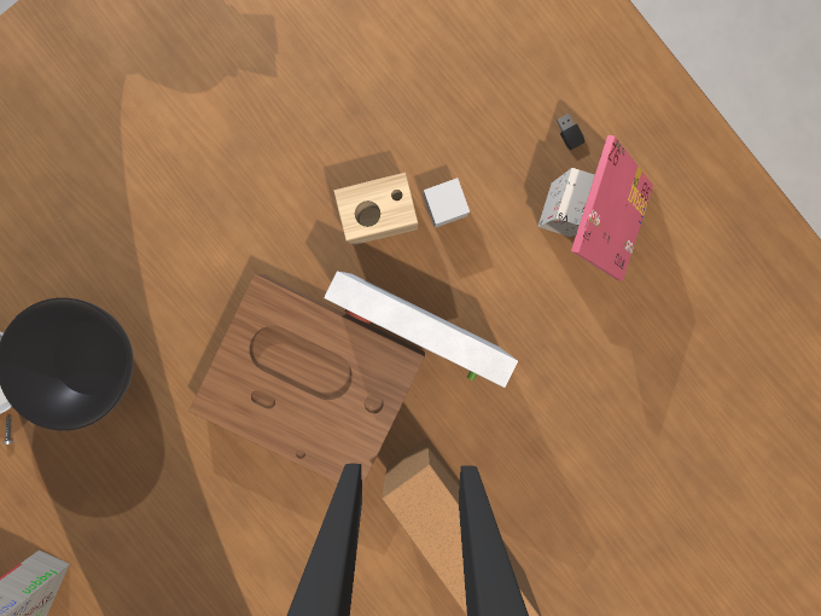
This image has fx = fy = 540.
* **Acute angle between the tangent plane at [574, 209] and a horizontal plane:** 0 deg
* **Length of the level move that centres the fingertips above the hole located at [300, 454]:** 14.3 cm
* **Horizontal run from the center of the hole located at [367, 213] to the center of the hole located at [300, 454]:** 21.8 cm
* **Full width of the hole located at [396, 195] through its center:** 1.0 cm
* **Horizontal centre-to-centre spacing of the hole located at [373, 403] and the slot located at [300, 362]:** 7.4 cm
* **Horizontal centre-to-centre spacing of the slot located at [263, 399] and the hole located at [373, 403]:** 9.8 cm
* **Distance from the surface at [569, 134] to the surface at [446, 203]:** 13.5 cm
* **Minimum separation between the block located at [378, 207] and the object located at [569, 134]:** 15.1 cm
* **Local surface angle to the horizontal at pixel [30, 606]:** 90 deg
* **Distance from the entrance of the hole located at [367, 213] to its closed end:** 4.0 cm
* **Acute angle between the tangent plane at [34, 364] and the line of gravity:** 36 deg
